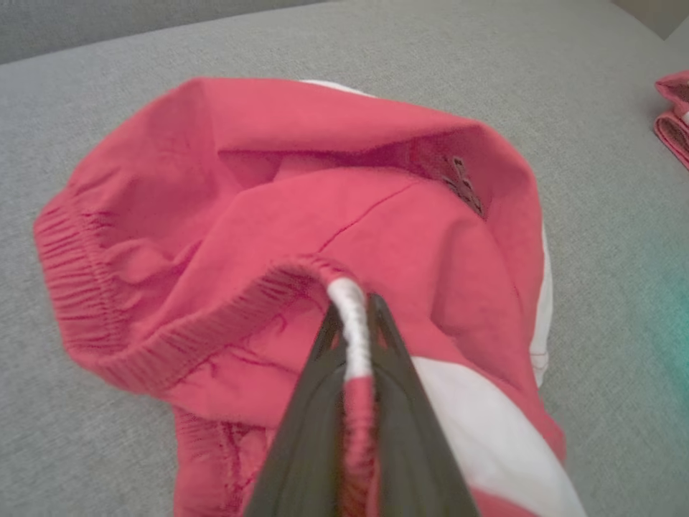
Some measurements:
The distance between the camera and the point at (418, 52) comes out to 266mm.
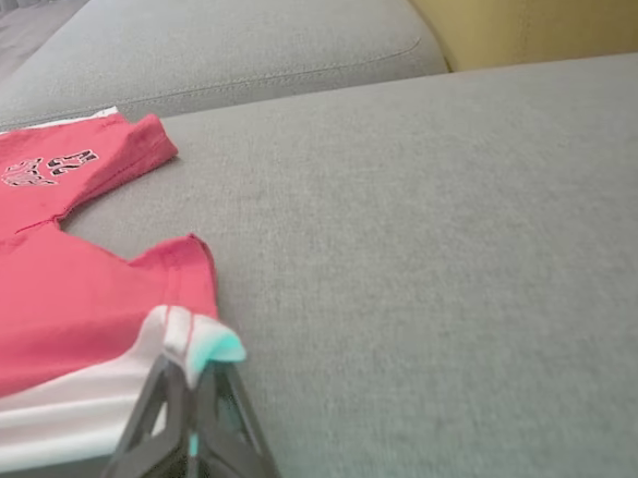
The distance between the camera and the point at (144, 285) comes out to 194mm.
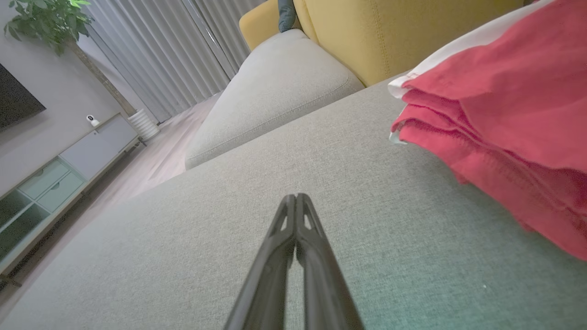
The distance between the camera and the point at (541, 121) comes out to 102mm.
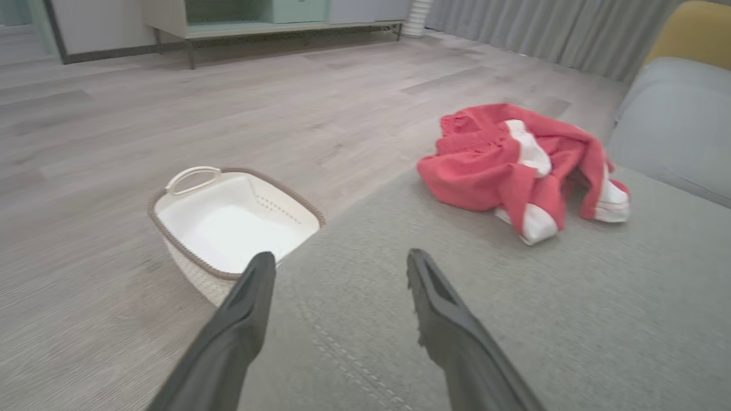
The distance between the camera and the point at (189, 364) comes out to 63mm.
